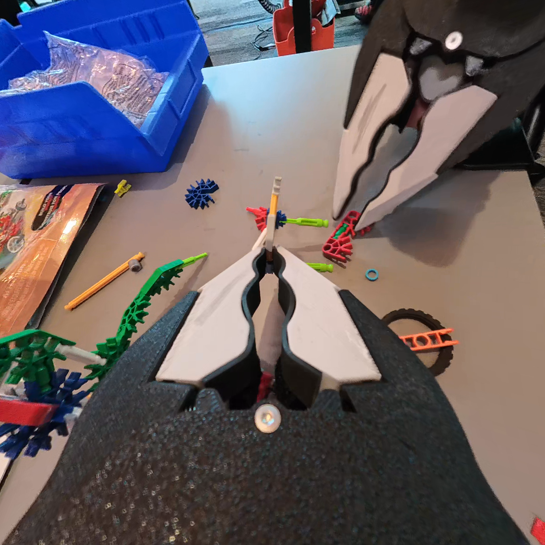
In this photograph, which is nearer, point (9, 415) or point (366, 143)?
point (9, 415)

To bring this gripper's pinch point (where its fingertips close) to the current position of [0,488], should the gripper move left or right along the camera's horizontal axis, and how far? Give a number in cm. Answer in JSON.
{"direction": "left", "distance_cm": 20.1}

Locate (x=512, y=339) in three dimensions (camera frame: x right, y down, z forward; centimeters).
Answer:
(15.2, 4.2, 14.5)

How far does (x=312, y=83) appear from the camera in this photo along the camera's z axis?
29.4 centimetres

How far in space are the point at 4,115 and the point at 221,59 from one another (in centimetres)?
226.2

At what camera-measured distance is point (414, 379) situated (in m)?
0.063

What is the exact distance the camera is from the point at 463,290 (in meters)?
0.162

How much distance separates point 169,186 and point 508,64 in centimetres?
28.3

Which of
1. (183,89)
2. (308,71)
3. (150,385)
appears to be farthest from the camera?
(308,71)

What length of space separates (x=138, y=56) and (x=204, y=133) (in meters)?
0.170

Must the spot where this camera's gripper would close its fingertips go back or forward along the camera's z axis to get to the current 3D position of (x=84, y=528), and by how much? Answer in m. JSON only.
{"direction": "back", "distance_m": 0.114}

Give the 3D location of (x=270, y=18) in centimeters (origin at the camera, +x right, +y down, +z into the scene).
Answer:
(-1.3, -215.8, 193.9)

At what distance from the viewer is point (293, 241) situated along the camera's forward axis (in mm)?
205

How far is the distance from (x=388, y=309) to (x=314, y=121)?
0.741ft

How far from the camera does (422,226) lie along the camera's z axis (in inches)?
7.35

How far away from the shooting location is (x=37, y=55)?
0.354 meters

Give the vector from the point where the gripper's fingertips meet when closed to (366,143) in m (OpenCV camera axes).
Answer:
(0.063, -0.072, 0.002)

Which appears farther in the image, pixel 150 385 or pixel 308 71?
pixel 308 71

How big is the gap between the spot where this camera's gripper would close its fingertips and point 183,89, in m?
0.262

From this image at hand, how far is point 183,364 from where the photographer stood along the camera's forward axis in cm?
6.7

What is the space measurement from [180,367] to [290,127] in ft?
0.937

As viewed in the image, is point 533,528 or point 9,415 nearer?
point 9,415

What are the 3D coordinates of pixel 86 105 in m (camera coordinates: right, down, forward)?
(-0.164, -0.147, 0.201)

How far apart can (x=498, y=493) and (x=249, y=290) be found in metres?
0.168

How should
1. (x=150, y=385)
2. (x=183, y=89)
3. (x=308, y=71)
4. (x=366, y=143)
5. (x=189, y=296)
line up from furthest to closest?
(x=308, y=71), (x=183, y=89), (x=366, y=143), (x=189, y=296), (x=150, y=385)

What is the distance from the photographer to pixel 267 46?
1727mm

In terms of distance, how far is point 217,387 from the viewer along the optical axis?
0.065 metres
